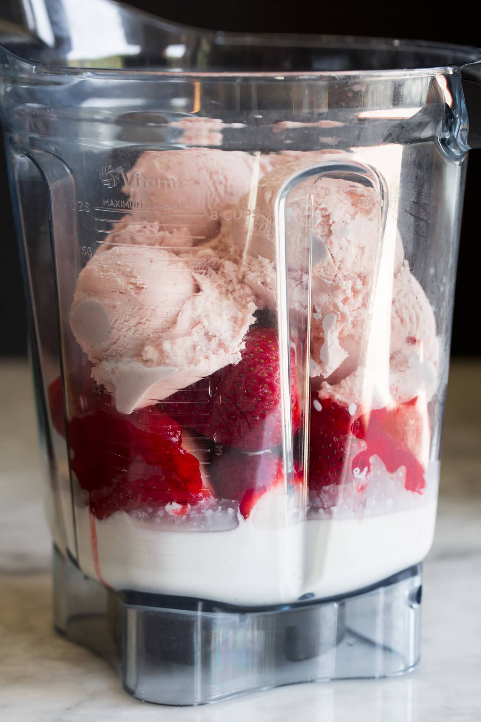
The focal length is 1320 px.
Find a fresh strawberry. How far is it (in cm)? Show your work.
Position in the image: (132, 462)
Opposite edges: (69, 436), (209, 491)
Size in pixels = sqrt((209 - 69)^2 + (491 - 436)^2) = 150 px
Actual size ≈ 4.9 cm
Distance from the camera = focal length * actual size / size in pixels = 1320 * 4.9 / 150 = 43.1 cm
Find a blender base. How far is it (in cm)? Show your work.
Position in the image: (239, 635)
Opposite edges: (57, 630), (417, 638)
Size in pixels = sqrt((417 - 57)^2 + (638 - 630)^2) = 360 px
Actual size ≈ 12.5 cm
Distance from the camera = focal length * actual size / size in pixels = 1320 * 12.5 / 360 = 45.8 cm
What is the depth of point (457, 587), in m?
0.538
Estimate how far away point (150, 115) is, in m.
0.406
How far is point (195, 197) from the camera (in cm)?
41.0
